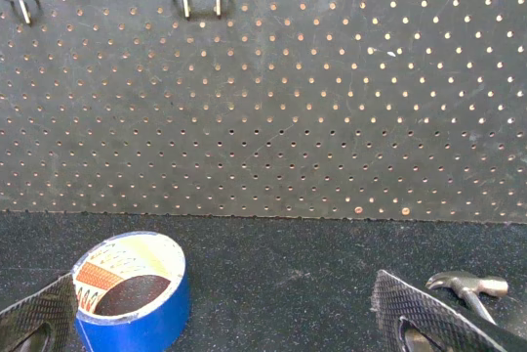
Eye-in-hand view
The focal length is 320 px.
Vertical offset of the hammer near (x=466, y=284) w.r.t. gripper axis, tool frame. No need to be exact.
down 13 centimeters
Compute the lateral displacement of the tape roll from the center of the fingertips. No need to be exact.
left 9 centimeters
Is the gripper going to be short of the tape roll even after moving 7 centimeters in the direction it points? Answer yes or no.
yes
How far across, left or right, is the hammer near (x=466, y=284) from the jaws? No need to be exact.
right 20 centimeters
